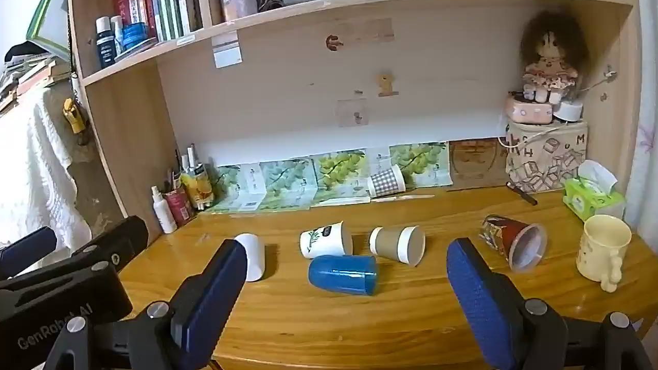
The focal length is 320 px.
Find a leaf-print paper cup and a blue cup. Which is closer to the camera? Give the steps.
Leaf-print paper cup: at (333, 239), depth ≈ 56.1 cm
Blue cup: at (350, 274), depth ≈ 46.4 cm
Comparison: 46.4 < 56.1
Closer: blue cup
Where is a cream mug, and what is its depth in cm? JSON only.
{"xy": [604, 241], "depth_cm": 37.6}
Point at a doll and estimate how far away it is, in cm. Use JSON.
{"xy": [553, 46], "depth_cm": 57.6}
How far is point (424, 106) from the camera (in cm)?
76.9
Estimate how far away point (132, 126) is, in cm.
69.0
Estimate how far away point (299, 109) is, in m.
0.808
